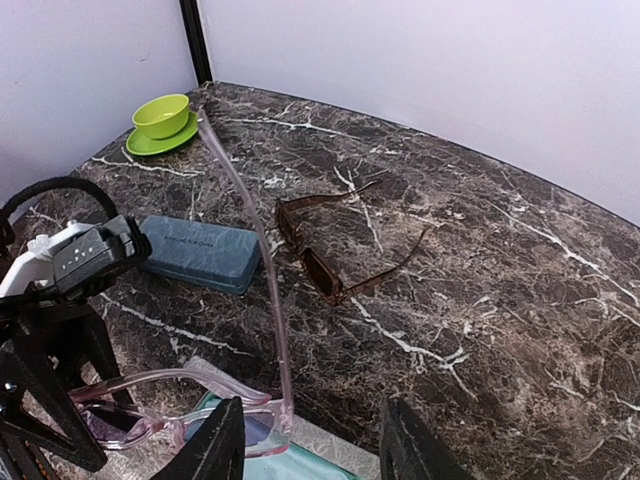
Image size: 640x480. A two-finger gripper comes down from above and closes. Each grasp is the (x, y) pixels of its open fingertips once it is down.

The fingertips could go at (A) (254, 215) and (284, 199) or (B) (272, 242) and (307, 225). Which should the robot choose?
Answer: B

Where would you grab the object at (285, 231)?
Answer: [[278, 235], [300, 226]]

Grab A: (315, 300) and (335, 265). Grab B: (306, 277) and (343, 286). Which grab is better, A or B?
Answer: A

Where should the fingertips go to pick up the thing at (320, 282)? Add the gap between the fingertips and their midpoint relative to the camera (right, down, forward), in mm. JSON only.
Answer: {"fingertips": [[311, 305], [334, 256]], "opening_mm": 66, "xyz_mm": [13, 41, 356]}

